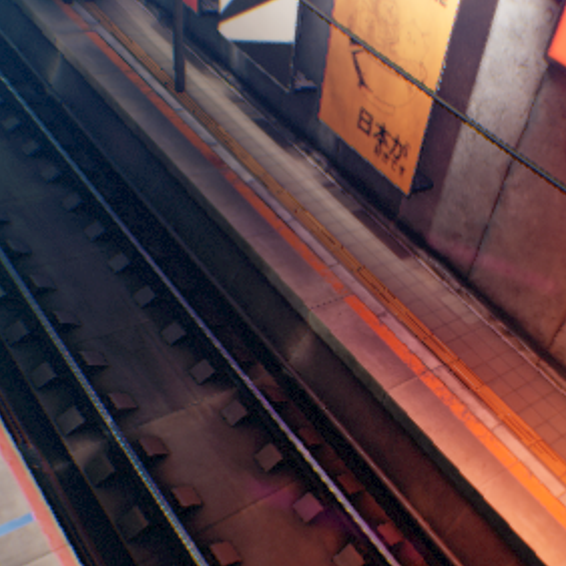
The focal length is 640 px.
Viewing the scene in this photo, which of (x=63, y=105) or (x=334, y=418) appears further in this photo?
(x=63, y=105)

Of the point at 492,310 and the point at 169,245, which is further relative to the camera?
the point at 169,245

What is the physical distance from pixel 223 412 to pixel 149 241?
445cm

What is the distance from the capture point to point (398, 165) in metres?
11.0

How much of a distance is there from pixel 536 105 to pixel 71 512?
8269mm

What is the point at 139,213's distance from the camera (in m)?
14.4

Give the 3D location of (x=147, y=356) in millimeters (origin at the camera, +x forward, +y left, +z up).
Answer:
(11152, 2105, -1269)

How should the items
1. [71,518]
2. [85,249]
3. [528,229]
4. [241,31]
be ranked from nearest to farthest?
[71,518]
[528,229]
[85,249]
[241,31]

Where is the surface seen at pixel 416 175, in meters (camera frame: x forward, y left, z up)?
(10.72, -2.24, 1.74)

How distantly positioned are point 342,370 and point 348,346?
516 mm

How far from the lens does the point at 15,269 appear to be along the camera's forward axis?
1190cm

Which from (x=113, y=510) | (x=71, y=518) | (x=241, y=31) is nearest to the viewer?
(x=71, y=518)

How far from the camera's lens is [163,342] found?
11.4 m

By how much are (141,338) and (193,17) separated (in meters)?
9.02

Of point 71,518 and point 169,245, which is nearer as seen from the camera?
point 71,518

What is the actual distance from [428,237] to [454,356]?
2673 millimetres

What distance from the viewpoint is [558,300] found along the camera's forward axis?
9.49 metres

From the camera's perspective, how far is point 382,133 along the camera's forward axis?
36.5ft

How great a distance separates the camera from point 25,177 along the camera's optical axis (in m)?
14.6

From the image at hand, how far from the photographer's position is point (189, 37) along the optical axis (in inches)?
688

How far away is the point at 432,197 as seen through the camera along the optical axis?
11.4 m

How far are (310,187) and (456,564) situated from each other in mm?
7875

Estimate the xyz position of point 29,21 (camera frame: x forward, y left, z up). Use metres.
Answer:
(18.27, 5.77, 6.09)
